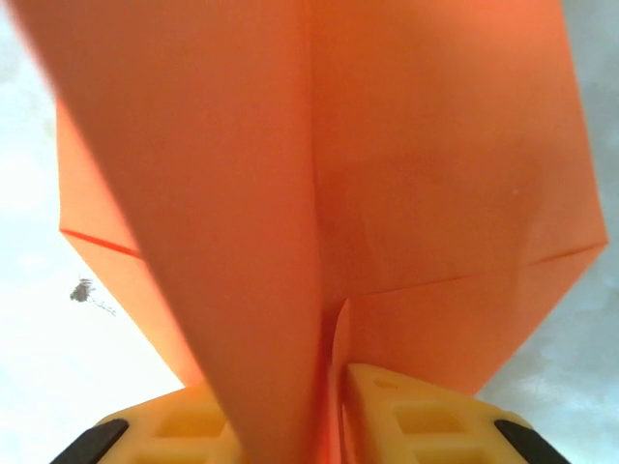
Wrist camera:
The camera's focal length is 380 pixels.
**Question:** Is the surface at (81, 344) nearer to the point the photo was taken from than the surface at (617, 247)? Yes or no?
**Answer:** no

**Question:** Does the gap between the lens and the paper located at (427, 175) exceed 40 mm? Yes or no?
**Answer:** yes

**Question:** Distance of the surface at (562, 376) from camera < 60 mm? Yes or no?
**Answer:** no

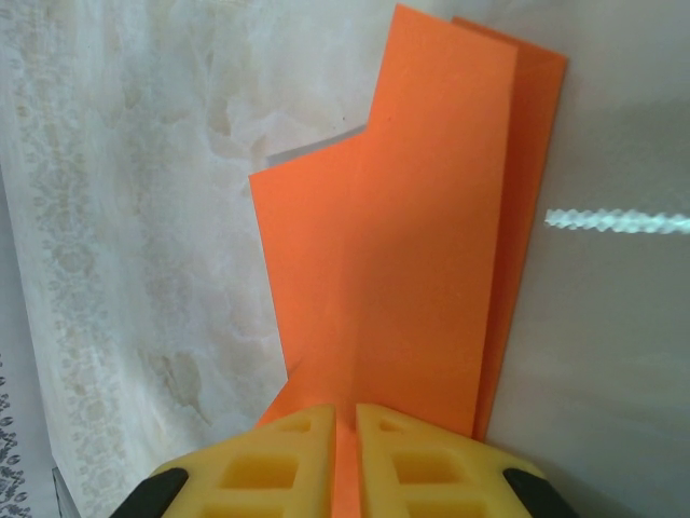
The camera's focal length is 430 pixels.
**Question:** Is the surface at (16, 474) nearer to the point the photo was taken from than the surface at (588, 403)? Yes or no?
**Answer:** no

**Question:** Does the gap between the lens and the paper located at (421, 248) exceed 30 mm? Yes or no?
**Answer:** yes

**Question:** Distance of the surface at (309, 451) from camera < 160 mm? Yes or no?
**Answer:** yes

